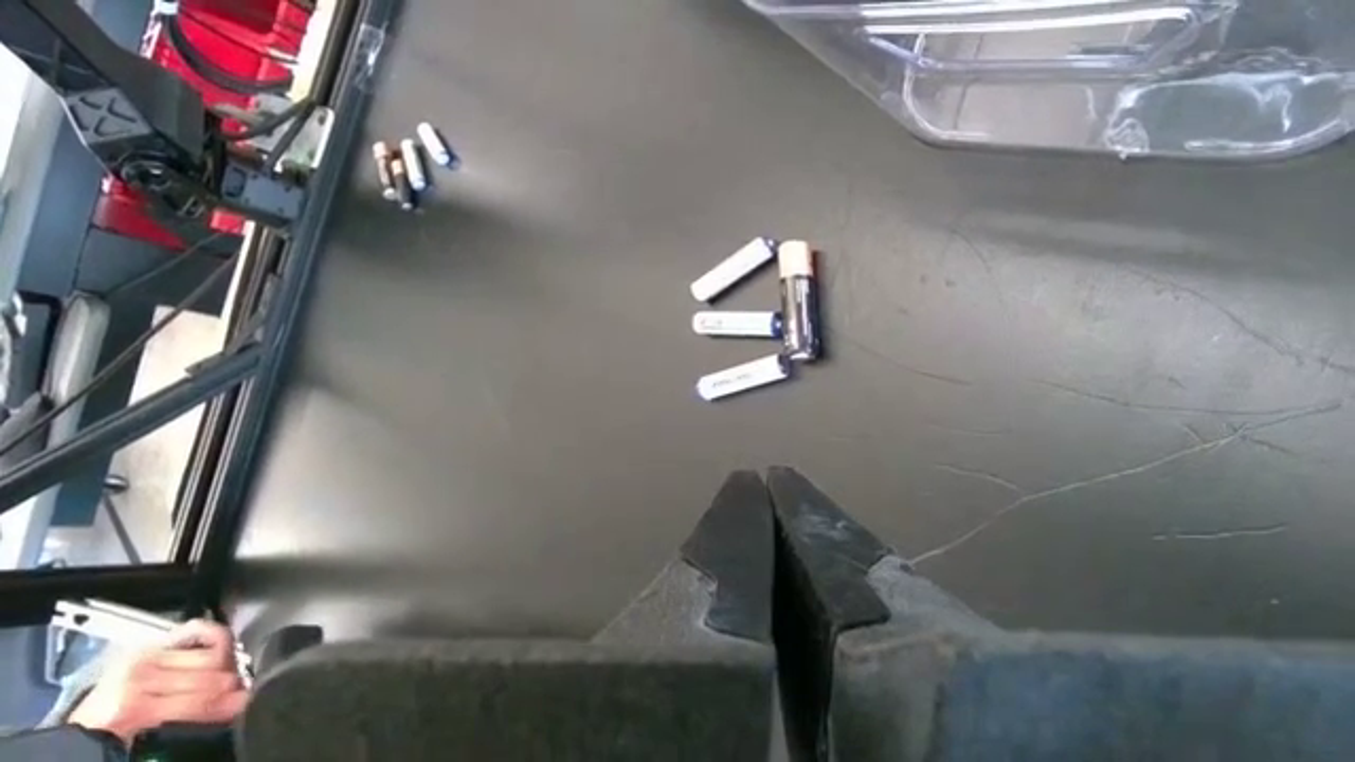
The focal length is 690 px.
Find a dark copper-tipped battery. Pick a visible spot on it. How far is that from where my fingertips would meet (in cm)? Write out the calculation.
Where the fingertips would meet: at (756, 502), depth ≈ 10.9 cm
Dark copper-tipped battery: at (792, 252), depth ≈ 28.7 cm
Ahead = object depth - fingertip depth = 28.7 - 10.9 = 17.8 cm
Right of the fingertips ≈ 3.3 cm
Down from the fingertips ≈ -7.4 cm
Total distance = sqrt(ahead^2 + right^2 + down^2) = sqrt(17.8^2 + 3.3^2 + (-7.4)^2) = 19.6 cm
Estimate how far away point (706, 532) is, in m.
0.082
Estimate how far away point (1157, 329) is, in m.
0.214
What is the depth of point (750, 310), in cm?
30.7
